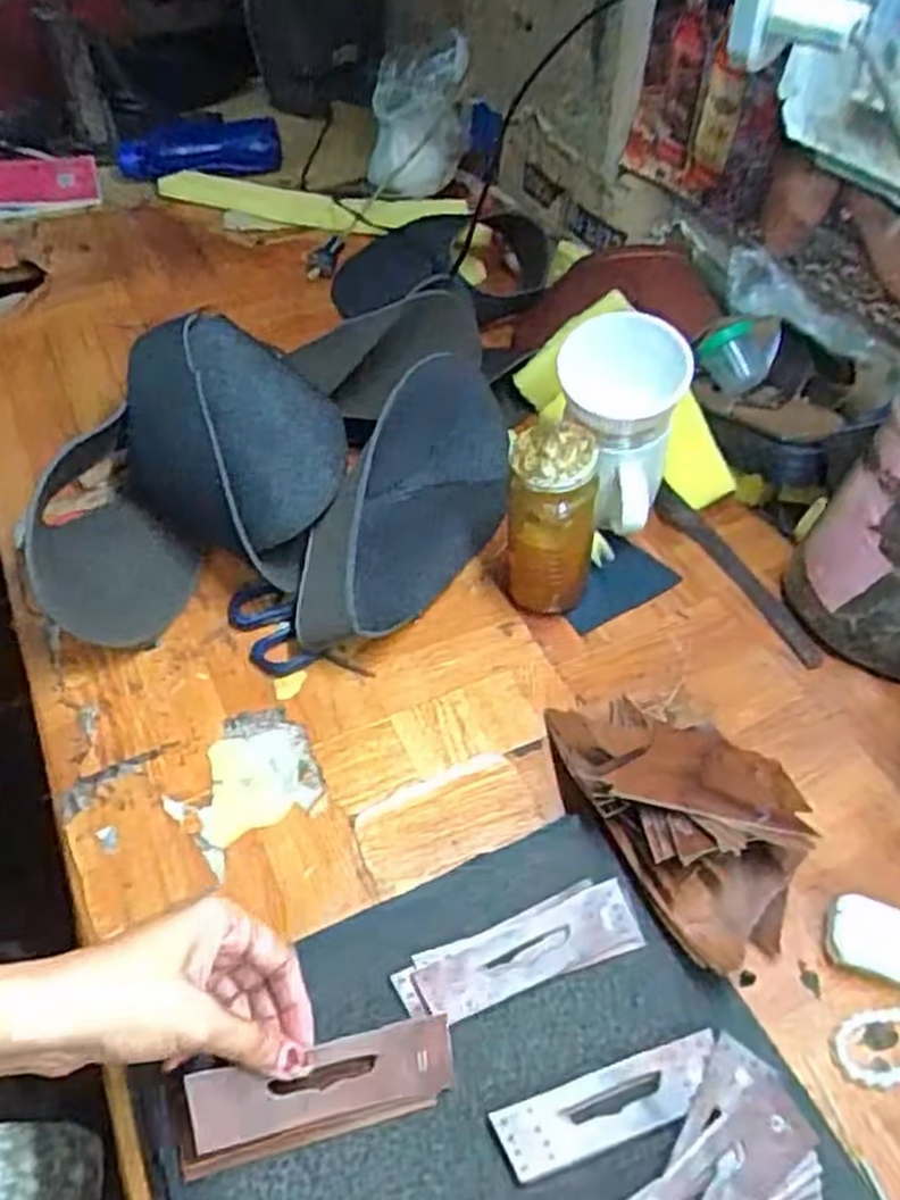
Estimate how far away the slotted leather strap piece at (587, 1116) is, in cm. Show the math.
Endpoints: (493, 1131), (713, 1041)
True span: about 11.4 cm
Span in pixels = sqrt((713 - 493)^2 + (1131 - 1041)^2) = 238 px
Focal length: about 880 px
Distance = focal length * true span / span in pixels = 880 * 11.4 / 238 = 42.2 cm
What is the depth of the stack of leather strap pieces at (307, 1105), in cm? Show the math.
Endpoints: (182, 1130), (451, 1048)
True span: about 13.5 cm
Span in pixels = sqrt((451 - 182)^2 + (1130 - 1048)^2) = 281 px
Distance = focal length * true span / span in pixels = 880 * 13.5 / 281 = 42.3 cm
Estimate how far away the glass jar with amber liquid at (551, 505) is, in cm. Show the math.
Endpoints: (555, 419), (548, 615)
True span: about 14.1 cm
Span in pixels = sqrt((555 - 548)^2 + (615 - 419)^2) = 196 px
Distance = focal length * true span / span in pixels = 880 * 14.1 / 196 = 63.3 cm
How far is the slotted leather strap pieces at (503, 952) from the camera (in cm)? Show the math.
Endpoints: (400, 1002), (633, 905)
True span: about 13.5 cm
Span in pixels = sqrt((633 - 400)^2 + (1002 - 905)^2) = 252 px
Distance = focal length * true span / span in pixels = 880 * 13.5 / 252 = 47.1 cm
